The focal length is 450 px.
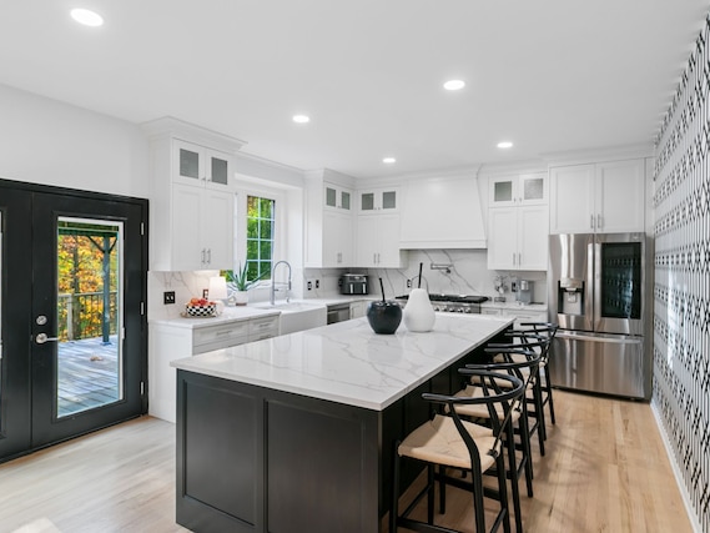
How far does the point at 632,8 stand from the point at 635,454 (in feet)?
9.52

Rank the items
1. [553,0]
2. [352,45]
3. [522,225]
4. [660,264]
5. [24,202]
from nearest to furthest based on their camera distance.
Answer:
[553,0] < [352,45] < [24,202] < [660,264] < [522,225]

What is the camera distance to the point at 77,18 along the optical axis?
87.4 inches

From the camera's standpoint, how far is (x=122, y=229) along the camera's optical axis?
12.6ft

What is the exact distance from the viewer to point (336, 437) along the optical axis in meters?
1.88

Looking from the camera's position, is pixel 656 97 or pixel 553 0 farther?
pixel 656 97

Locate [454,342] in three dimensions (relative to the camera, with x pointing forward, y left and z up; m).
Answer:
(2.88, -0.63, -0.48)

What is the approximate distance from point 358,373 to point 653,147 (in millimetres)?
4097

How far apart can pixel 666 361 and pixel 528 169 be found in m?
2.67

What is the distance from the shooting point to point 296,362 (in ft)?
7.59

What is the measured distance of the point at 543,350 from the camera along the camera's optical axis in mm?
3008

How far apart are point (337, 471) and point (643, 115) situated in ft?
11.9

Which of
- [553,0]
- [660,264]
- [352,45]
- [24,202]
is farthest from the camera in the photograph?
[660,264]

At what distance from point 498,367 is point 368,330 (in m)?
1.14

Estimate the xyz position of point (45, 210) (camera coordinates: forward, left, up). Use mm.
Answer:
(3274, 2255, 409)

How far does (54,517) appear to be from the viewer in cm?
243

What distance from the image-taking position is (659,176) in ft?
13.8

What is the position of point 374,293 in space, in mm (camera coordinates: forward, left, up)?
(6732, -293, -407)

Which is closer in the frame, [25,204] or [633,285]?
[25,204]

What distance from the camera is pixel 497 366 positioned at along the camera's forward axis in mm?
2463

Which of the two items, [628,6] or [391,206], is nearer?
[628,6]

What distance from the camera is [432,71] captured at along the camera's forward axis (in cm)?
285

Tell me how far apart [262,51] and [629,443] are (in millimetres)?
3788
